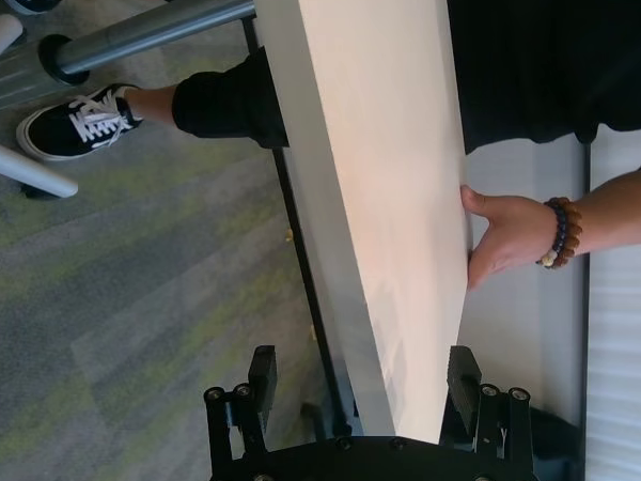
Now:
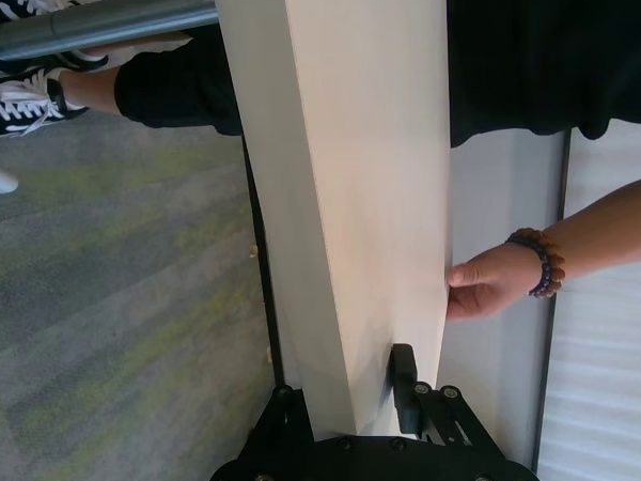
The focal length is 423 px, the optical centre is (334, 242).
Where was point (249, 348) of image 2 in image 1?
[294, 327]
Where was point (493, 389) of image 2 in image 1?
[534, 347]
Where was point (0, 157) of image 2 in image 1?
[60, 166]
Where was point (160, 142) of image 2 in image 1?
[193, 139]
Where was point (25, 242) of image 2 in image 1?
[88, 239]
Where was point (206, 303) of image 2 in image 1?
[250, 286]
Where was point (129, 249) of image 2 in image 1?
[177, 240]
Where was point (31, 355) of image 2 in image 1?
[104, 339]
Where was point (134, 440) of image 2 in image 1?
[199, 414]
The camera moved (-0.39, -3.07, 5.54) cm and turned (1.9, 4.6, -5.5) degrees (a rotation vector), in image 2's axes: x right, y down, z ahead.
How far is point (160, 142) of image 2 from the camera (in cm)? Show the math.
Match in image 1: (193, 139)
Lens distortion: small
Corrected for the turn = (193, 139) rotated by (-1.9, -4.6, 5.5) degrees = (166, 136)
Disparity in x = 166 - 160 = 6 px, too small to triangulate
Estimated depth ≈ 110.3 cm
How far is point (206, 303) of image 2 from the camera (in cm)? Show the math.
Match in image 1: (250, 286)
Lens distortion: small
Corrected for the turn = (250, 286) rotated by (-1.9, -4.6, 5.5) degrees = (209, 291)
Disparity in y = 291 - 303 = -12 px
Pixels from centre = 291 - 242 = 49 px
Depth = (focal length × move down - pixels from centre × move ahead) / disparity = (423 × (-3.07) - 49 × 5.54) / (-12) = (-1298.61 - 271.46) / (-12) = -1570.07 / (-12) = 130.8 cm
